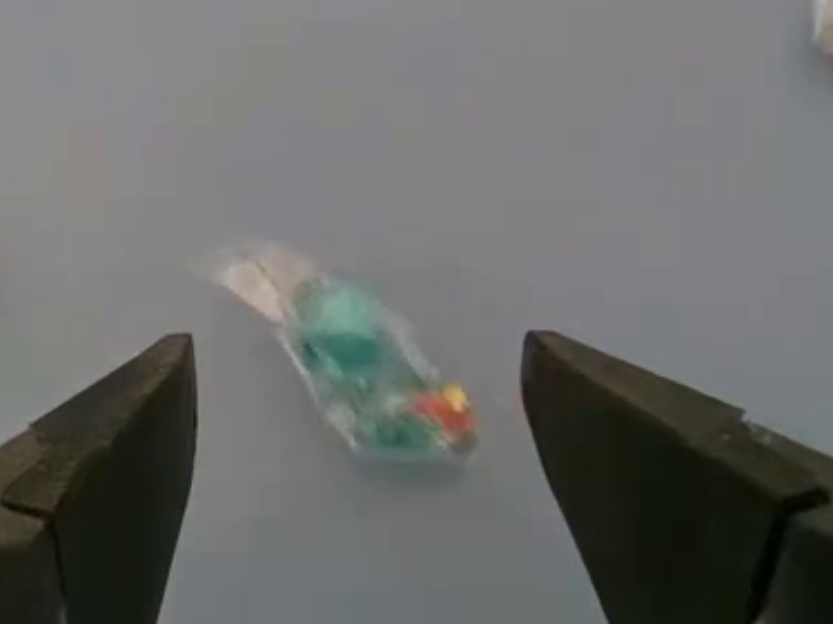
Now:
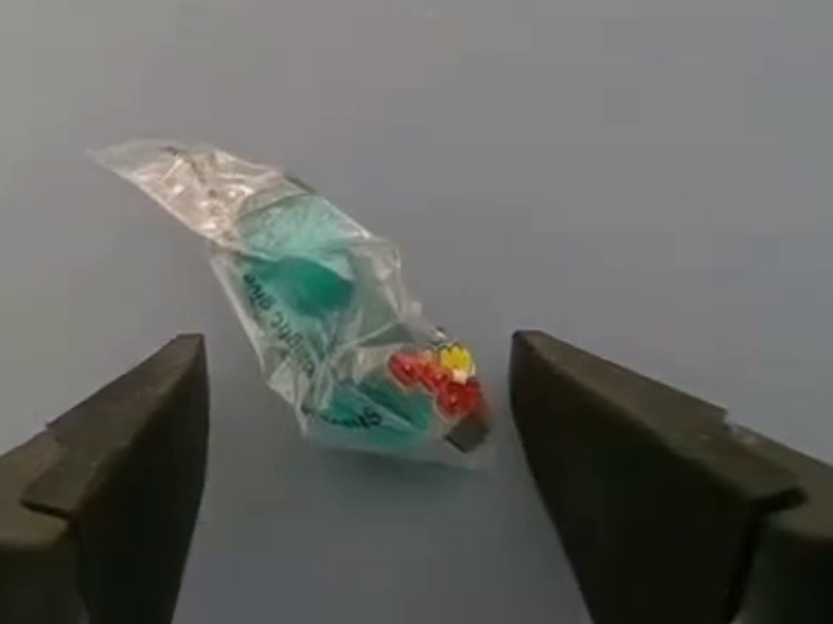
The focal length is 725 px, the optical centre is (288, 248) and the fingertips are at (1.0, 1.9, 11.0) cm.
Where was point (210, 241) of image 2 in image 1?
[280, 323]
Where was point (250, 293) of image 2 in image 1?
[308, 356]
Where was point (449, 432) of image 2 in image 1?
[453, 443]
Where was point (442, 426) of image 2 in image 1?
[447, 440]
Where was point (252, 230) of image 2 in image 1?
[305, 311]
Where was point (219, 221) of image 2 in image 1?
[284, 308]
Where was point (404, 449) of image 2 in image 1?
[420, 456]
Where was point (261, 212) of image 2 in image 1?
[310, 296]
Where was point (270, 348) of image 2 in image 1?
[323, 393]
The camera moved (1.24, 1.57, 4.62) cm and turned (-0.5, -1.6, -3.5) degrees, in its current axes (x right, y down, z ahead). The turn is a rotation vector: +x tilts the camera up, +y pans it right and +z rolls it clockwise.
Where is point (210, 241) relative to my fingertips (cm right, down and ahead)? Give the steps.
In image 1: (280, 323)
Lens distortion: small
Corrected for the turn = (280, 323) rotated by (0.5, 1.6, 3.5) degrees = (296, 317)
Disparity in x = 296 - 210 = 86 px
Pixels from centre = 296 - 288 = 8 px
Depth = (focal length × move right - pixels from centre × move ahead) / disparity = (725 × 1.24 - 8 × 4.62) / 86 = (899 - 36.96) / 86 = 862.04 / 86 = 10.0 cm
Right of the camera = (x - centre x) × depth / focal length = (210 - 288) × 10.0 / 725 = -1.1 cm
Down from the camera = (y - centre y) × depth / focal length = (241 - 248) × 10.0 / 725 = -0.1 cm
Offset = (right, down, depth) - fingertips = (-1.1, -0.1, 10.0) - (1.0, 1.9, 11.0) = (-2.1, -2.0, -1.0) cm
If I closed now, would that point be between the fingertips? no
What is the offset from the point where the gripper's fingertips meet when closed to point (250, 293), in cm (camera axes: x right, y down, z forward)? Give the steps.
In image 1: (308, 356)
Lens distortion: small
Corrected for the turn = (308, 356) rotated by (0.5, 1.6, 3.5) degrees = (322, 351)
Disparity in x = 322 - 250 = 72 px
Pixels from centre = 322 - 288 = 34 px
Depth = (focal length × move right - pixels from centre × move ahead) / disparity = (725 × 1.24 - 34 × 4.62) / 72 = (899 - 157.08) / 72 = 741.92 / 72 = 10.3 cm
Right of the camera = (x - centre x) × depth / focal length = (250 - 288) × 10.3 / 725 = -0.5 cm
Down from the camera = (y - centre y) × depth / focal length = (293 - 248) × 10.3 / 725 = 0.6 cm
Offset = (right, down, depth) - fingertips = (-0.5, 0.6, 10.3) - (1.0, 1.9, 11.0) = (-1.5, -1.3, -0.7) cm
If I closed now, would that point be between the fingertips? maybe
